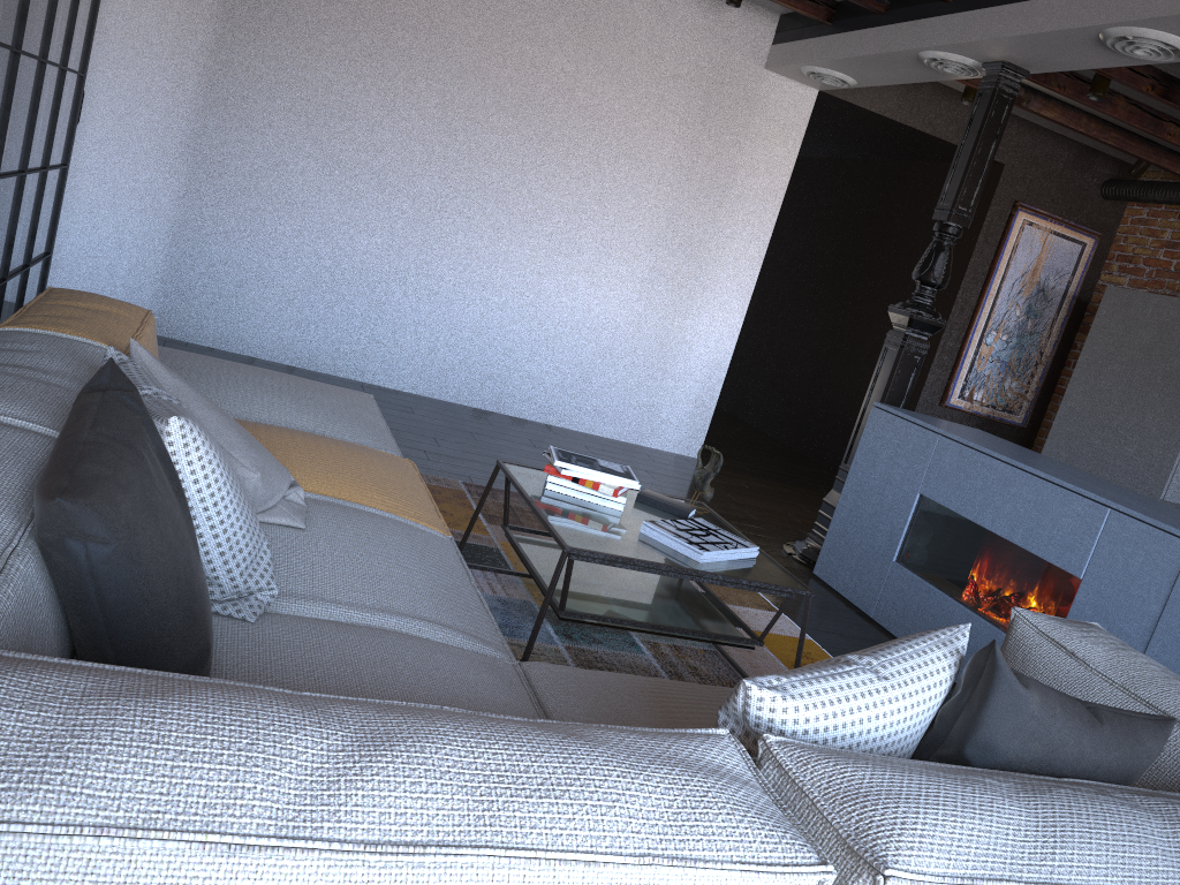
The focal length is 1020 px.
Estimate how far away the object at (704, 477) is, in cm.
338.0
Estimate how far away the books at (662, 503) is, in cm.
329.6
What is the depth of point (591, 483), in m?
3.133
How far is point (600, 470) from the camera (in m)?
3.151
